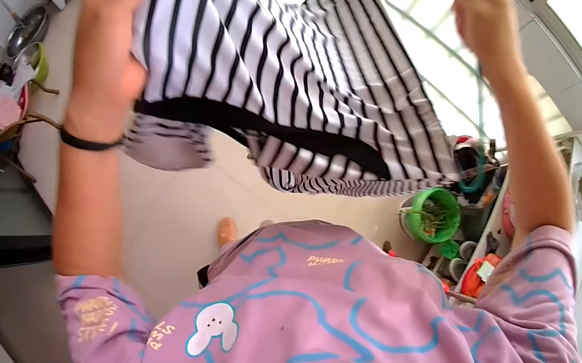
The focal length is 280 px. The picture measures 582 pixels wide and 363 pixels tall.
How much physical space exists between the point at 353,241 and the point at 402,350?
20.2cm

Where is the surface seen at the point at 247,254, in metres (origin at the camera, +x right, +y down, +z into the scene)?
(-0.058, 0.098, 0.361)

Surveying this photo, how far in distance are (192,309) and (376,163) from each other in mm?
263

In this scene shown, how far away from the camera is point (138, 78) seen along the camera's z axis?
0.182 metres

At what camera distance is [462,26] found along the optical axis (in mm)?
203

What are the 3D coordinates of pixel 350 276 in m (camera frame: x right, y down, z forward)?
(0.061, 0.101, 0.278)

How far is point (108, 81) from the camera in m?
0.151

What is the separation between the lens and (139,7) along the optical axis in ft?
0.444

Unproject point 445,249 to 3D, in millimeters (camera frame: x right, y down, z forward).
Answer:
(726, 335, 1153)

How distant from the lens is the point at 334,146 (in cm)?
32.6

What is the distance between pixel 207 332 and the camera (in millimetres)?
226

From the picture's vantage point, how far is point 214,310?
9.68 inches

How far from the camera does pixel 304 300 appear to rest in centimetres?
23.9

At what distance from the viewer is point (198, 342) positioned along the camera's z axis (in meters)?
0.214
